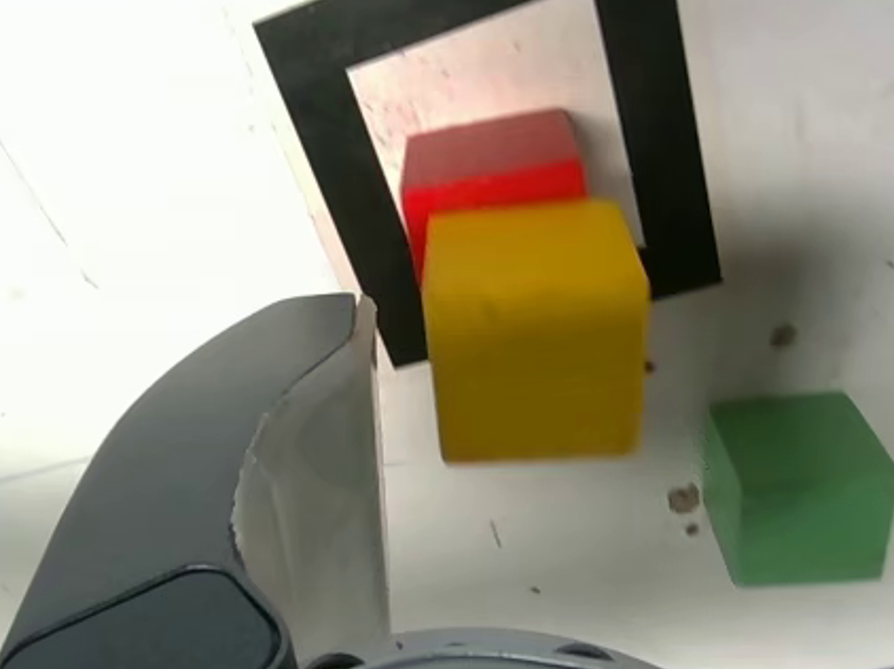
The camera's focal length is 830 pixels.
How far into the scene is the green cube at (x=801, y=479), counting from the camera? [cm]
around 22.0 centimetres

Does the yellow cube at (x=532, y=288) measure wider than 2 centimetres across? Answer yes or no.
yes

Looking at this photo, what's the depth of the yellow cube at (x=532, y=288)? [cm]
around 15.3 centimetres

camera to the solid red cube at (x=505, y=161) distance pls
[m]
around 0.184 metres

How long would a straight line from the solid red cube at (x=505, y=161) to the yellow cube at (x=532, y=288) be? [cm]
around 4.5 centimetres

